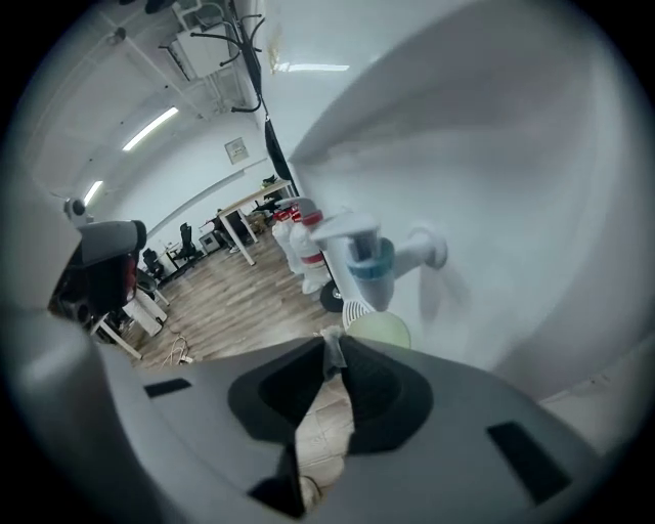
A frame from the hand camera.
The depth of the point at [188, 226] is 2.95 m.
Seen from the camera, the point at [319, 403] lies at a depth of 0.58 m.
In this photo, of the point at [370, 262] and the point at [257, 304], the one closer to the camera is the point at [370, 262].
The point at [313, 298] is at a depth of 1.15 m.
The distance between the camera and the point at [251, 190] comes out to 3.72 m.
